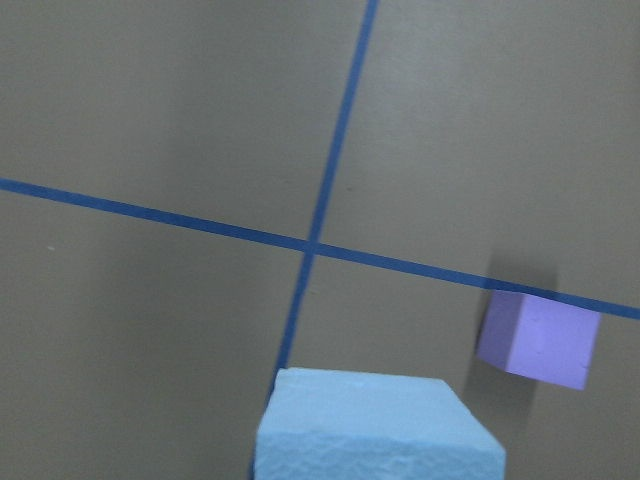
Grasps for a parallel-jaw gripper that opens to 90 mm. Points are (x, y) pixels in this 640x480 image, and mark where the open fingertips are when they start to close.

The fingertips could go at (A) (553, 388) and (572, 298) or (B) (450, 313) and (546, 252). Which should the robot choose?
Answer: A

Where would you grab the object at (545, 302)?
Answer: [[520, 281], [544, 391]]

